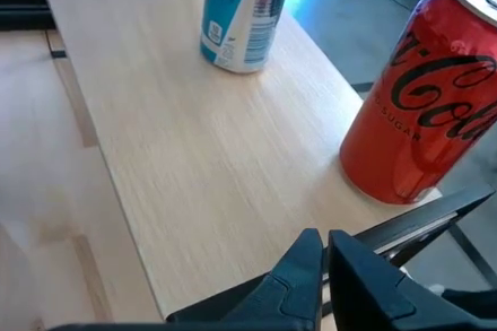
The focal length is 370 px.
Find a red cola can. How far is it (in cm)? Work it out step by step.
Pixel: (446, 98)
Opposite edges: (387, 62), (496, 121)
Size in pixels = √((496 - 387)² + (121 - 62)²) = 124 px
True size ≈ 6.1 cm
Distance = focal length × true size / size in pixels = 370 × 6.1 / 124 = 18.2 cm
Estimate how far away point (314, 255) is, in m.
0.09
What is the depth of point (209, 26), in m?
0.25
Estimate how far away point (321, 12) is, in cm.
244.0
